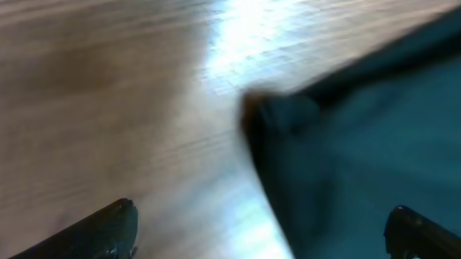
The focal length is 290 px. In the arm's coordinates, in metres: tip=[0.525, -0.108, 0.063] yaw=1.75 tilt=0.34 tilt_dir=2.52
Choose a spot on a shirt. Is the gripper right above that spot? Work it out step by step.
Shirt: at (404, 132)
Going straight down, the gripper lands at: (233, 149)
Gap right in the image ≈ 0.105 m
Gap up in the image ≈ 0.004 m
Image right, in the arm's axes = (cos(yaw), sin(yaw)) = (cos(1.75), sin(1.75)) = (-0.178, 0.984)
Image up, in the arm's axes = (-sin(yaw), cos(yaw)) = (-0.984, -0.178)
Move = gap right × image right + gap up × image up = 0.105 × (-0.178, 0.984) + 0.004 × (-0.984, -0.178) = (-0.023, 0.103) m
New position = tip + move = (0.525, -0.108) + (-0.023, 0.103) = (0.502, -0.005) m
Distance to move = √((-0.023)² + 0.103²) = 0.106 m
Lined up (within 0.02 m)? 0.106 ≥ 0.02, so no
